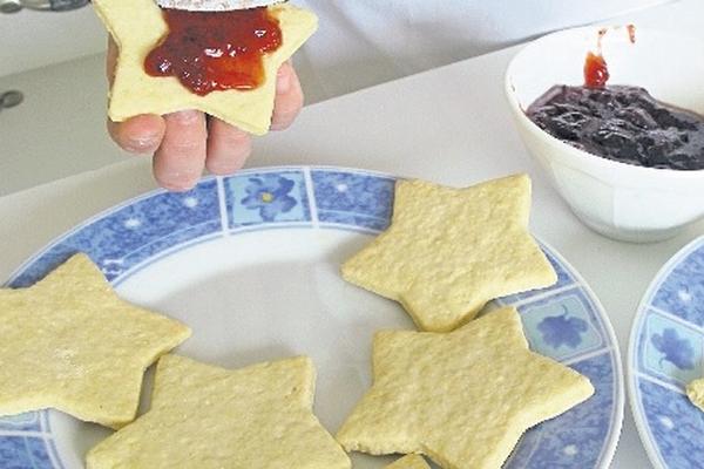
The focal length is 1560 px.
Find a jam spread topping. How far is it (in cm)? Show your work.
Position in the image: (215, 48)
Opposite edges: (144, 60), (281, 39)
Span in pixels = √((281 - 144)² + (60 - 39)²) = 139 px
Real span ≈ 5.8 cm
Depth = focal length × real span / span in pixels = 1560 × 5.8 / 139 = 65.1 cm
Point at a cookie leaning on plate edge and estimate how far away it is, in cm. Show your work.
Position in the image: (454, 250)
Opposite edges: (344, 278), (527, 231)
Span in pixels = √((527 - 344)² + (278 - 231)²) = 189 px
Real span ≈ 8.2 cm
Depth = focal length × real span / span in pixels = 1560 × 8.2 / 189 = 67.7 cm
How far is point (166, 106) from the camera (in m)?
0.639
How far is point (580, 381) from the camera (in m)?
0.607
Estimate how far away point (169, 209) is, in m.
0.702
